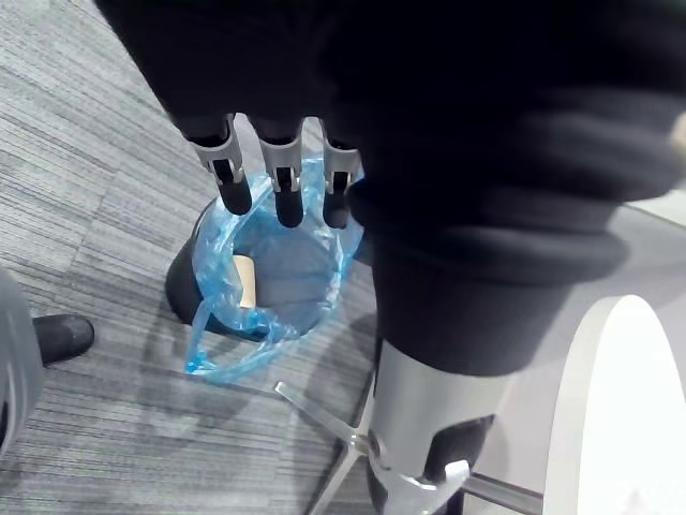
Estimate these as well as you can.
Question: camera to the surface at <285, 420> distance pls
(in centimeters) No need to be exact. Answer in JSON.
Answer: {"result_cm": 68}

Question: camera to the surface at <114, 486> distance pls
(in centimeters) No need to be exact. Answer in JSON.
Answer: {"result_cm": 50}

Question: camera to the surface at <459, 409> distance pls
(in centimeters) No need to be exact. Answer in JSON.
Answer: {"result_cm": 8}

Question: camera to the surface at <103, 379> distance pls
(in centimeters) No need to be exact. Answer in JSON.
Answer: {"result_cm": 50}

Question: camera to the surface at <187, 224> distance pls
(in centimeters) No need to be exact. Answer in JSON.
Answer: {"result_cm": 59}

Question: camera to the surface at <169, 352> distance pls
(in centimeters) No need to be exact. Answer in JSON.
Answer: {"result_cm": 56}

